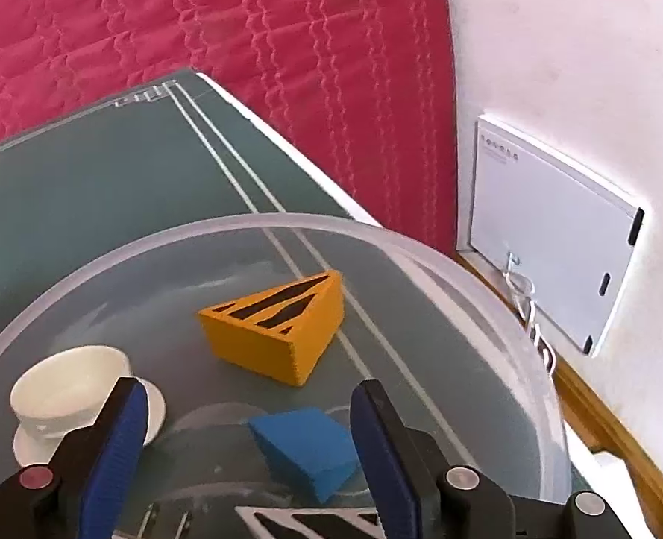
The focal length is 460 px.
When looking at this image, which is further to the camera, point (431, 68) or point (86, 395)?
point (431, 68)

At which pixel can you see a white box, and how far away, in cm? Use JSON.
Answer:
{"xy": [551, 226], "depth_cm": 78.3}

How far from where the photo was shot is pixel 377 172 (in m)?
0.87

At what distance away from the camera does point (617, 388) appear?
0.74 metres

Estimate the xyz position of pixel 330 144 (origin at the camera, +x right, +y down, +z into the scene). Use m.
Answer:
(0.003, -0.219, 0.787)

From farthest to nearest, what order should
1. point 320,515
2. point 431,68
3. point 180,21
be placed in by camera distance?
point 431,68, point 180,21, point 320,515

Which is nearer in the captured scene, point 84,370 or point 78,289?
point 84,370

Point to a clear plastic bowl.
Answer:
(506, 315)

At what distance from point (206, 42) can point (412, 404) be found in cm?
61.7

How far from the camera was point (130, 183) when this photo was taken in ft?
1.10

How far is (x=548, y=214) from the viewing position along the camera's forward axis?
0.78m

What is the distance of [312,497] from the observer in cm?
13.4

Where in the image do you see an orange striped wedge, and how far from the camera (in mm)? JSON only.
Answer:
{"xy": [275, 323], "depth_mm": 166}

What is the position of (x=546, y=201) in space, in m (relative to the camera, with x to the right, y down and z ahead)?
(0.399, -0.120, 0.772)

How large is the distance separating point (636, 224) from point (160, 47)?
75.7cm

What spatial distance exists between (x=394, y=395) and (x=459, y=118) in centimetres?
86.3

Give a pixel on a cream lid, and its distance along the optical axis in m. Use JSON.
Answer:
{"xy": [74, 390], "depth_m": 0.148}

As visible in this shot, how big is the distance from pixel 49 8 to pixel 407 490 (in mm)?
680

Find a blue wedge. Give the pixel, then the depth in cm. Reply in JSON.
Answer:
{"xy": [305, 449], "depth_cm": 13.6}

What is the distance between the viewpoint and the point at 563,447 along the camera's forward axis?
0.12m

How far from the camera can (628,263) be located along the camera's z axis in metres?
0.63

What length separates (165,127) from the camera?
1.362ft
